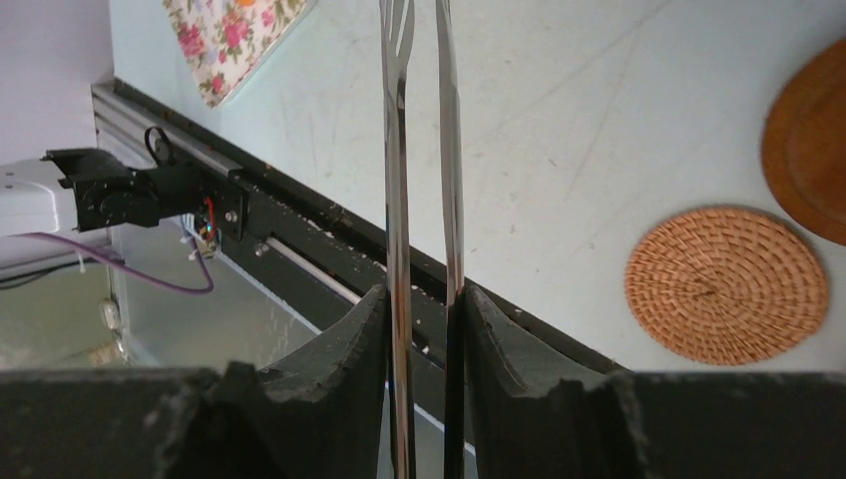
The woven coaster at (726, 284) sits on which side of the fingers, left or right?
Right.

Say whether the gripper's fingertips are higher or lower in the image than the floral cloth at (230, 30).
Lower.

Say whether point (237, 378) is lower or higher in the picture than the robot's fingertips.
Lower.

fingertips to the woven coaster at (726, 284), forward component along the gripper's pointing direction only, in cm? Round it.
Roughly 6 cm.

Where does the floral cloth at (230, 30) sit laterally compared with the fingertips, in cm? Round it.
Left 20 cm.

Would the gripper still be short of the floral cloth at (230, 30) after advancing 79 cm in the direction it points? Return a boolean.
False

